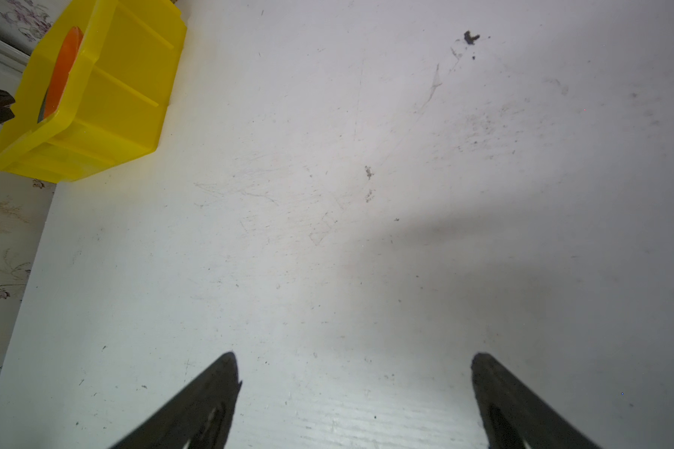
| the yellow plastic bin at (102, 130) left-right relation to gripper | left |
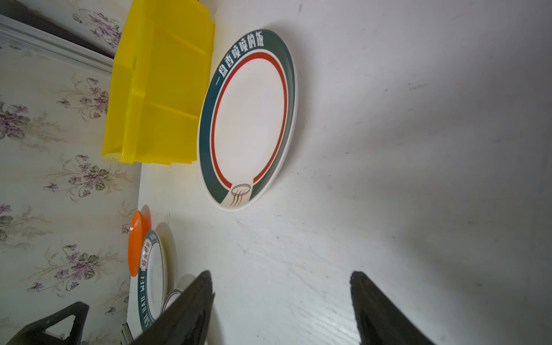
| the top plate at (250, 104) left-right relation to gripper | left |
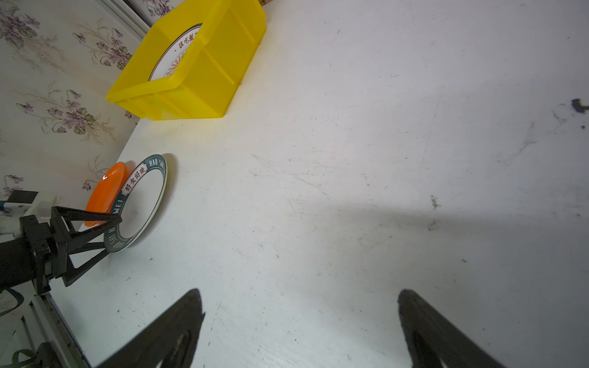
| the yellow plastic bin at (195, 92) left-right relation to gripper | left |
